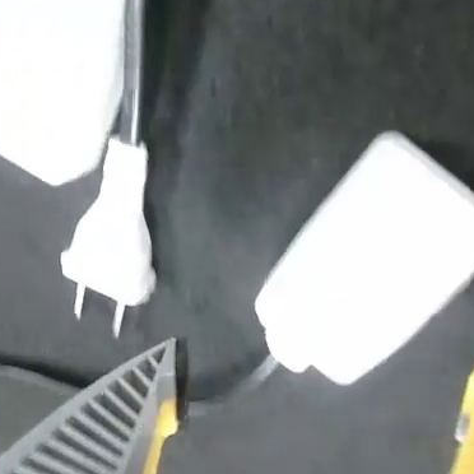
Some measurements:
Whats the length of the white socket block
Answer: 6.0 cm
how wide would u say the white socket block is
Answer: 3.4 cm
From the camera's point of view, is the two-prong plug or the white socket block farther away?
Answer: The two-prong plug
